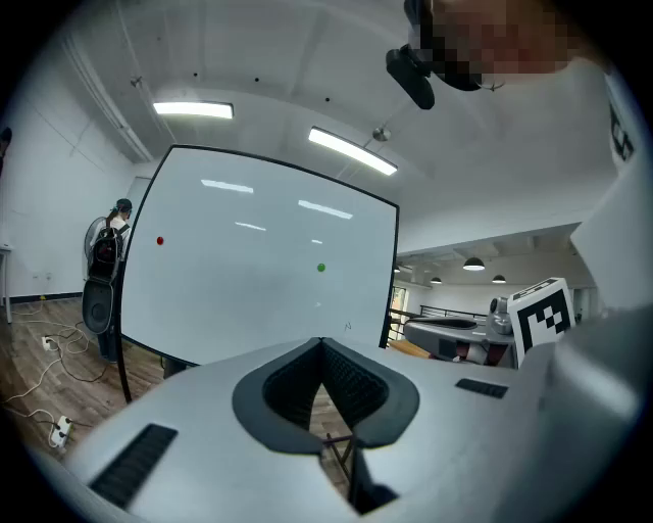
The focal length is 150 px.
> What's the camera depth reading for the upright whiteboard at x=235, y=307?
Approximately 0.48 metres
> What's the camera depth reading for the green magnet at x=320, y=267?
Approximately 0.59 metres
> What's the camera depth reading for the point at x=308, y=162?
Approximately 2.54 metres
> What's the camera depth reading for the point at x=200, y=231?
Approximately 0.45 metres
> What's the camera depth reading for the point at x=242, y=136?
Approximately 2.00 metres
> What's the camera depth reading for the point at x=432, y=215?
Approximately 2.59 metres
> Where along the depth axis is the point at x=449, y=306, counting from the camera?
Approximately 3.84 metres
